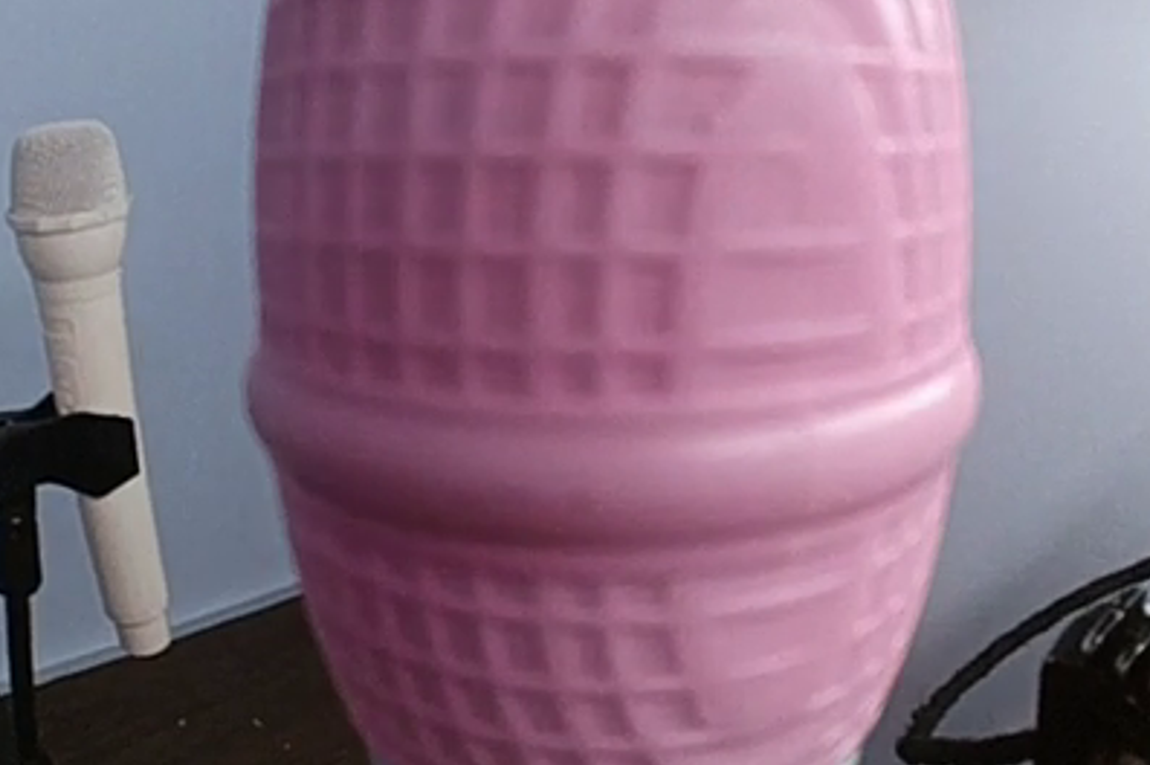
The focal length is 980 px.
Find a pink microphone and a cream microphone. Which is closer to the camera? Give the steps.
Pink microphone: pixel (615, 375), depth ≈ 4.2 cm
Cream microphone: pixel (68, 215), depth ≈ 31.1 cm
Compare the depths: 4.2 < 31.1
Answer: pink microphone
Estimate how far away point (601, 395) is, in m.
0.042
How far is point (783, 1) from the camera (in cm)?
4.0
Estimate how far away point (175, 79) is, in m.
0.666
